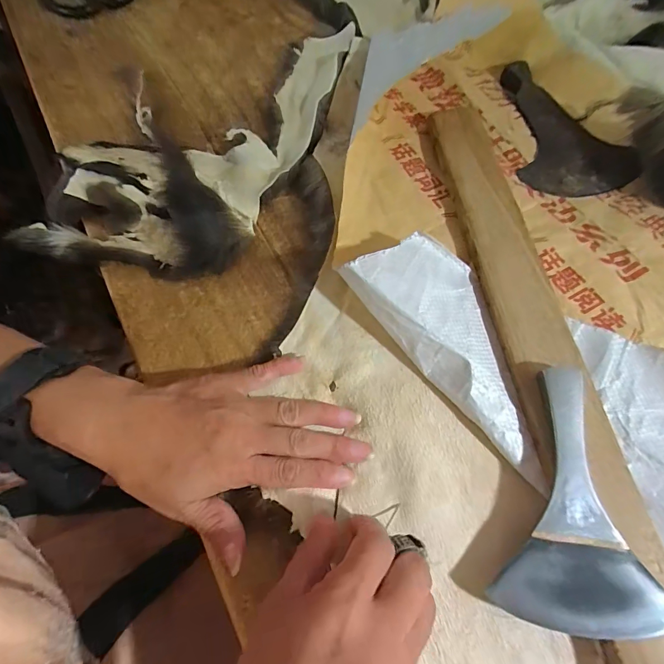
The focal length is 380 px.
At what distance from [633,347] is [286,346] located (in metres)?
0.244

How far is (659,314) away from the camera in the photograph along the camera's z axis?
0.289 m

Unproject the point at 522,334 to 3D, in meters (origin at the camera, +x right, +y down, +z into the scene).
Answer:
(0.132, 0.002, 0.266)

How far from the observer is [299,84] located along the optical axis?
1.252ft

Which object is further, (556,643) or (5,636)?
(556,643)

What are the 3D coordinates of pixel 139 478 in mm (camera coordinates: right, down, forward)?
(-107, 82, 214)

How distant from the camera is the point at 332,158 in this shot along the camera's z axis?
0.351 metres

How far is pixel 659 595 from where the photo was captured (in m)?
0.201

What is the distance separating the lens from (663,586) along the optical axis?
204 mm

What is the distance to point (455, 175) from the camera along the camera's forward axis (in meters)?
0.332

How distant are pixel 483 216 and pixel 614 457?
0.192 meters

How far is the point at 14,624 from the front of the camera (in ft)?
0.604

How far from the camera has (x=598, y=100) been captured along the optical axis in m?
0.370

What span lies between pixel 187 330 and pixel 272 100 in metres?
0.246

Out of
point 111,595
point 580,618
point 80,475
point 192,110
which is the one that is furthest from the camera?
point 192,110

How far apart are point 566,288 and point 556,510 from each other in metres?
0.166

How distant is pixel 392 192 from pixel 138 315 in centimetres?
23.4

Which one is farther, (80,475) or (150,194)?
(150,194)

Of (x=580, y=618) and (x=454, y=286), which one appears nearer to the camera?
(x=580, y=618)

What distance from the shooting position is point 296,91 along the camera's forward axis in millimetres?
376

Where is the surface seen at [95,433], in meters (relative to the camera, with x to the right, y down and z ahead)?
(-0.129, 0.055, 0.210)

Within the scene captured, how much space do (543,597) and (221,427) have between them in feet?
0.654

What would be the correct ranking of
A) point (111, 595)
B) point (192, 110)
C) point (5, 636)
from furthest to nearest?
point (192, 110) → point (111, 595) → point (5, 636)
